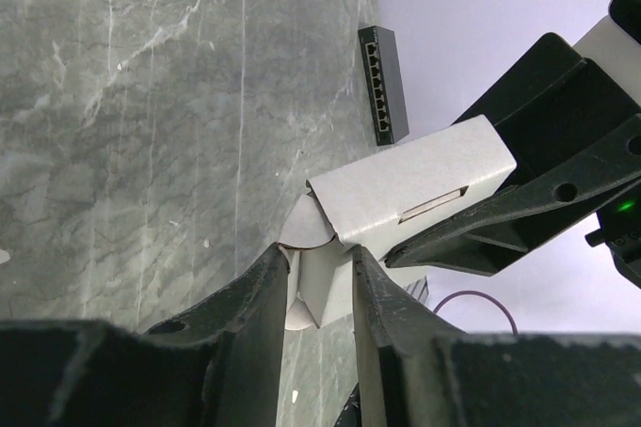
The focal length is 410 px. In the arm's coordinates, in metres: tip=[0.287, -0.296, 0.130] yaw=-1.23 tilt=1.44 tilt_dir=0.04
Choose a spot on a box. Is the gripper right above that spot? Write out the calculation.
Box: pixel (414, 177)
Where the gripper would land: (324, 251)
Offset right in the picture ≈ 0.001 m
Offset up in the picture ≈ 0.025 m
Picture right, in the arm's axes = (cos(yaw), sin(yaw)) = (cos(-1.23), sin(-1.23)) = (0.334, -0.942)
Picture up, in the arm's axes = (-sin(yaw), cos(yaw)) = (0.942, 0.334)
Move = offset right × picture right + offset up × picture up = 0.001 × (0.334, -0.942) + 0.025 × (0.942, 0.334) = (0.024, 0.007) m
New position = tip + move = (0.287, -0.296) + (0.024, 0.007) = (0.311, -0.289) m
Distance to move = √(0.024² + 0.007²) = 0.025 m
Lined up (within 0.02 m)? 0.025 ≥ 0.02, so no
